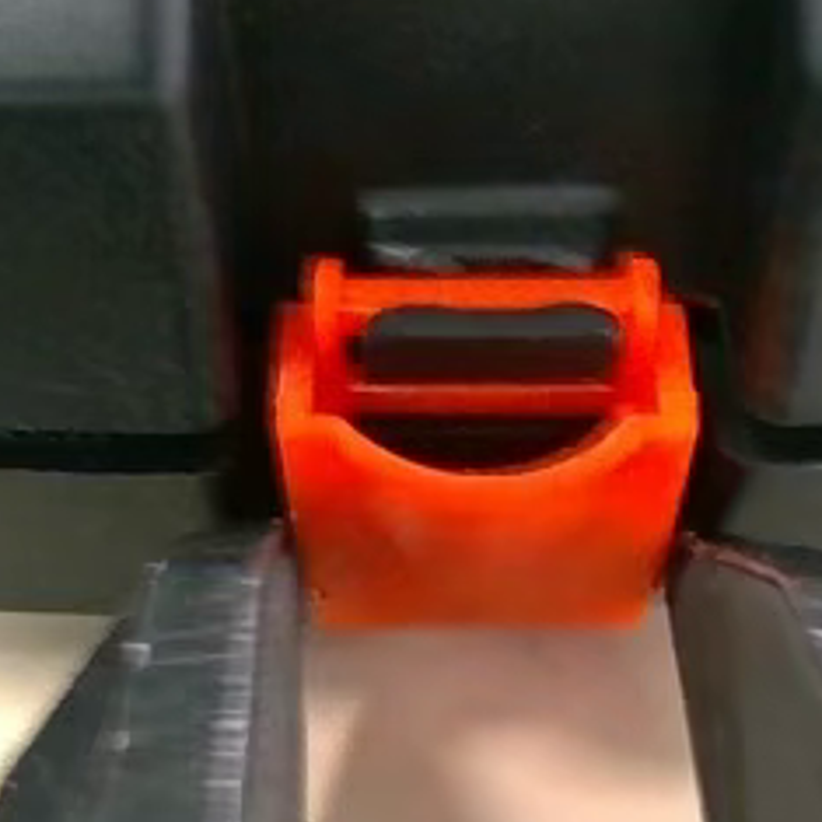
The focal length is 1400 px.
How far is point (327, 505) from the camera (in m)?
0.093
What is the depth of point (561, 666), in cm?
12.4
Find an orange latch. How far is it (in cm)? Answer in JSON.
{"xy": [414, 533], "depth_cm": 9.4}
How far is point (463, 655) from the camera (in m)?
0.125
